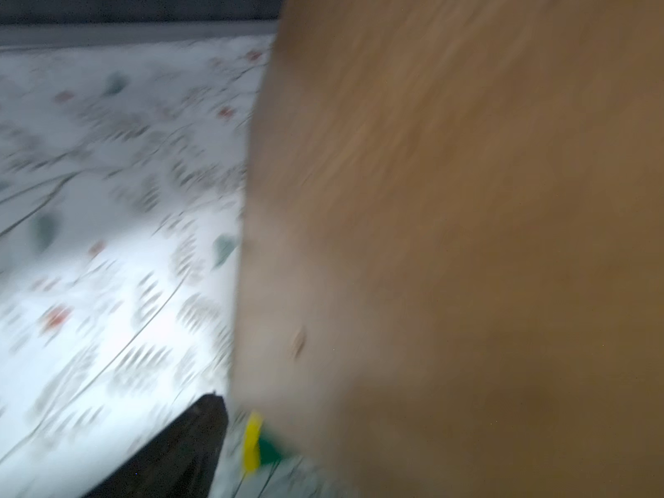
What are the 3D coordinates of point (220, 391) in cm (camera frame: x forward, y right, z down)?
(23.6, -9.0, 11.0)

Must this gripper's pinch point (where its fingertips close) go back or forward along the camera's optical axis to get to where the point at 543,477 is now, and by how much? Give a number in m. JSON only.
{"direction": "back", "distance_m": 0.060}

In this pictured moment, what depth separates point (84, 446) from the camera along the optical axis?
19.7cm

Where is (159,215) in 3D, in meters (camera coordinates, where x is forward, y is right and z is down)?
(0.252, -0.147, -0.027)

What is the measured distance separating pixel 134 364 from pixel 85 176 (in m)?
0.14

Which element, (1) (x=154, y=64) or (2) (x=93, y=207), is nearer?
(2) (x=93, y=207)

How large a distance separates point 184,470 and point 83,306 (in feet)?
0.64

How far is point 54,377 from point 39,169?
0.14 meters

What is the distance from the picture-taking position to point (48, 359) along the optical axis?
0.660 feet

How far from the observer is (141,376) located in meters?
0.22

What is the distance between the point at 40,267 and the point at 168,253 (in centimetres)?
7.5

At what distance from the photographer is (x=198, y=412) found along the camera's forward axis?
0.09 m

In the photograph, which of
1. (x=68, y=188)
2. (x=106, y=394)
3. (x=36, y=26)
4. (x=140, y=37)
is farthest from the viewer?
(x=140, y=37)

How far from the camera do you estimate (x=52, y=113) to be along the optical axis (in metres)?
0.24

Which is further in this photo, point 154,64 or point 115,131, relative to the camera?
point 154,64

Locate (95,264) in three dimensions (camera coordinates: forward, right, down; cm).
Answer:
(22.5, -17.7, 1.1)

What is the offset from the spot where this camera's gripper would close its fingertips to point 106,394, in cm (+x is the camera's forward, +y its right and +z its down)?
(11.3, -16.5, 4.4)

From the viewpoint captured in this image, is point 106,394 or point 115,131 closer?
point 106,394

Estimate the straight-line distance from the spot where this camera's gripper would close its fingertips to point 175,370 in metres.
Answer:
0.19

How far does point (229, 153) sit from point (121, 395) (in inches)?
8.34

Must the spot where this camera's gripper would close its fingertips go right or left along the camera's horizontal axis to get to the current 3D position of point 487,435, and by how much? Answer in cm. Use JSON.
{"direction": "right", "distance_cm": 1.6}

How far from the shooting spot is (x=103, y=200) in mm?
238

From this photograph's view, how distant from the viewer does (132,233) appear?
240 millimetres

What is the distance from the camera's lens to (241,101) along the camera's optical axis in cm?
31.5

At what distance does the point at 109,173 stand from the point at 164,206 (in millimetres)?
45

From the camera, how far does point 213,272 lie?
0.26 m

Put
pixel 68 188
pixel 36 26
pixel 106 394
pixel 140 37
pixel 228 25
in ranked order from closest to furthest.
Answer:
pixel 106 394 < pixel 68 188 < pixel 36 26 < pixel 140 37 < pixel 228 25
